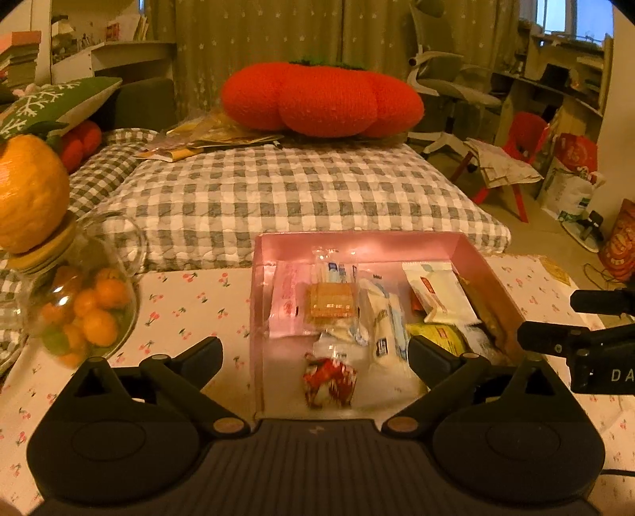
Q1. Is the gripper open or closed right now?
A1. Open

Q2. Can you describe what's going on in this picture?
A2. A black gripper is held over a table with a pink tray of packaged snacks and a glass jar of small orange fruits, with a checkered couch or bed and a red cushion behind it.

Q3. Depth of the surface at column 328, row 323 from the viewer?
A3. 246 millimetres.

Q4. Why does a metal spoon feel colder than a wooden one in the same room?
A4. Metal conducts heat away from your hand faster than wood does.

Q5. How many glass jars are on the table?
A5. One

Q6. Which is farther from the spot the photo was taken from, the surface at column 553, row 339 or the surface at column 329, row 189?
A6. The surface at column 329, row 189.

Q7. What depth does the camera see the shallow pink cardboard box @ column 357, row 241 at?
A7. 334 millimetres.

